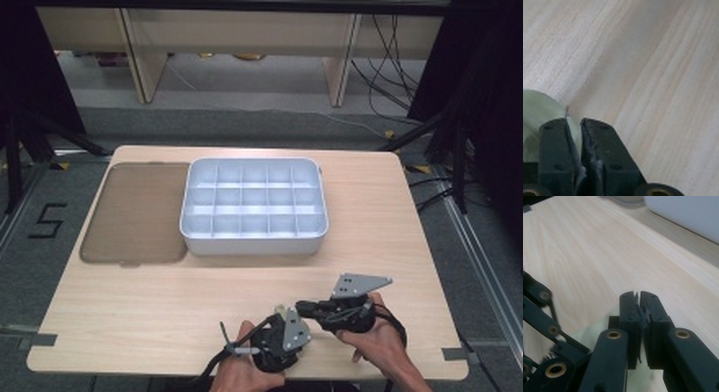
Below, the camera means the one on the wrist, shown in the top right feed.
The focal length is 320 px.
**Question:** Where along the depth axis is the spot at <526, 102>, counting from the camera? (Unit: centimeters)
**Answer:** Roughly 11.5 cm

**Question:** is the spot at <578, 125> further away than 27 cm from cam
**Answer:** No

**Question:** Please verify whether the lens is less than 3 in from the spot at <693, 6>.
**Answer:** No

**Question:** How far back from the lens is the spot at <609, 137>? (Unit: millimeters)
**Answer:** Roughly 93 mm

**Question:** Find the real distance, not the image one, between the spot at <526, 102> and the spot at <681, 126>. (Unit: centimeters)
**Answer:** Roughly 6.7 cm

